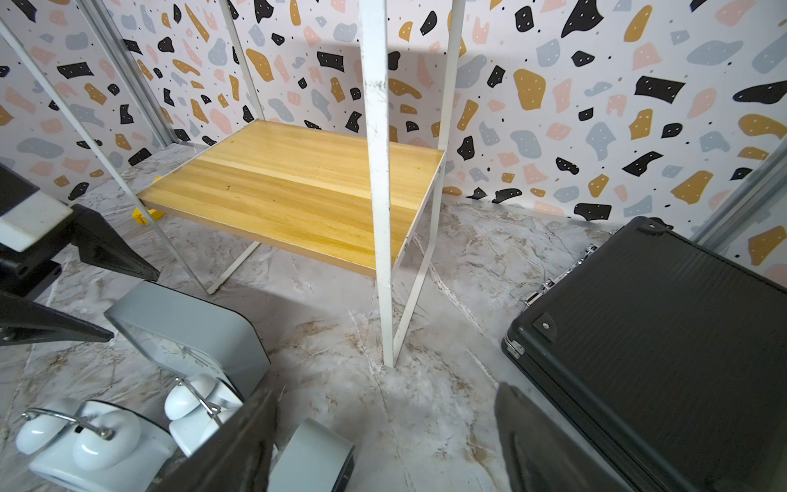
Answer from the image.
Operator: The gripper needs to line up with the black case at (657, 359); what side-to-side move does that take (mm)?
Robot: right 257
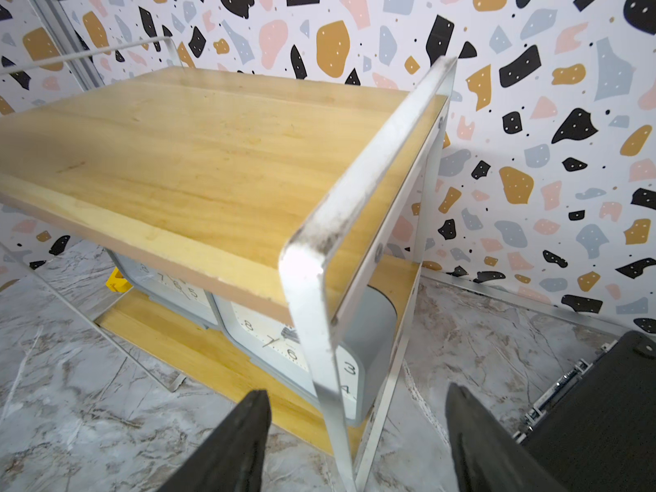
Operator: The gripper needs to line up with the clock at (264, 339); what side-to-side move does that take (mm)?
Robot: left 84
